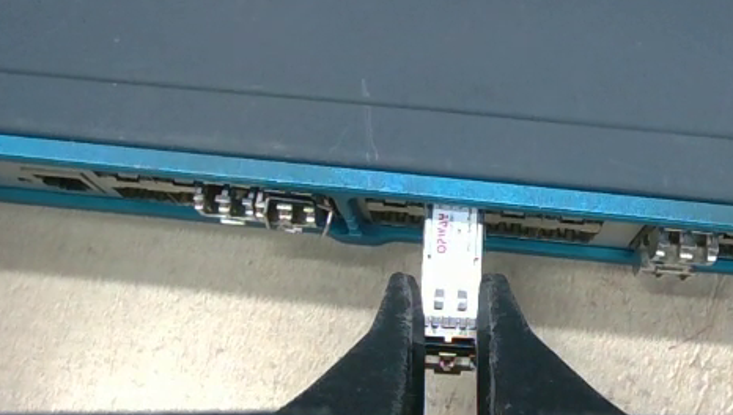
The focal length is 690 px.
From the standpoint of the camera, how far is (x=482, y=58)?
0.523 ft

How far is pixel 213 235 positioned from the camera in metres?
0.197

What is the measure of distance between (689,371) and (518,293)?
0.049 m

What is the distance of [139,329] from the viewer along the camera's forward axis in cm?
19.0

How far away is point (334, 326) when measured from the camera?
184 millimetres

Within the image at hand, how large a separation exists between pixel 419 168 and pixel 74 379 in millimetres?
107

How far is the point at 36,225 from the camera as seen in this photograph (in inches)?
8.03

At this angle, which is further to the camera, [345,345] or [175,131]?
[345,345]

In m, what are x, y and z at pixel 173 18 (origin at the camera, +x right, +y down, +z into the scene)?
(-0.046, -0.046, 0.172)

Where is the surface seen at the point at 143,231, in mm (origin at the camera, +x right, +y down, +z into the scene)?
(-61, 7, 200)

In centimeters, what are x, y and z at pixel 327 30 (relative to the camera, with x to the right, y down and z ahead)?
(-0.9, -4.2, 16.6)

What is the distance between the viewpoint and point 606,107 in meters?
0.151

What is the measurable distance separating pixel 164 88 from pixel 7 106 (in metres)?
0.036

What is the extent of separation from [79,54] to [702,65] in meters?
0.147

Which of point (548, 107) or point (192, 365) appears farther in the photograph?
point (192, 365)

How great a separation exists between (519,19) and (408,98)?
0.034 metres

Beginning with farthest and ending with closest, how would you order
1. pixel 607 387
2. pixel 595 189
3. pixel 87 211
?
pixel 87 211, pixel 607 387, pixel 595 189

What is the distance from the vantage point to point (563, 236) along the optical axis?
0.172 m

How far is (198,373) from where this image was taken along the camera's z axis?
183 millimetres

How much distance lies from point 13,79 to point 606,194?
139 mm

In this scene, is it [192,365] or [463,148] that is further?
[192,365]

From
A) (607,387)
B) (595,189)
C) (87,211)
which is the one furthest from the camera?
(87,211)

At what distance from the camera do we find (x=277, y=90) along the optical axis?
16.2cm
